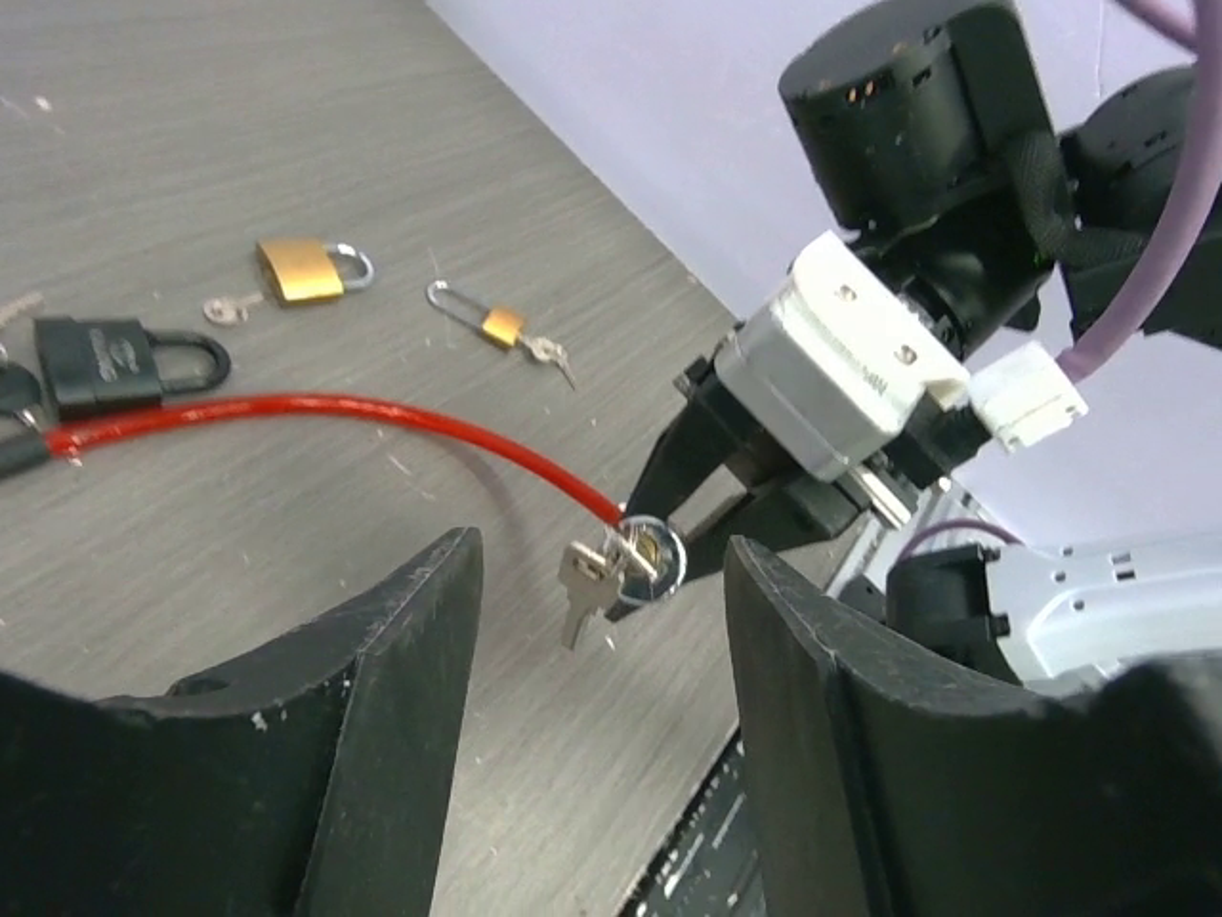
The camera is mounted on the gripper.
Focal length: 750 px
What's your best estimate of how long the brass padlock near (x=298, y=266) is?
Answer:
Tip to tip, the brass padlock near (x=298, y=266) measures about 76 millimeters.
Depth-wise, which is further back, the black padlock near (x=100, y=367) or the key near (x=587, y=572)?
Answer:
In this photo, of the black padlock near (x=100, y=367) and the key near (x=587, y=572), the more distant one is the black padlock.
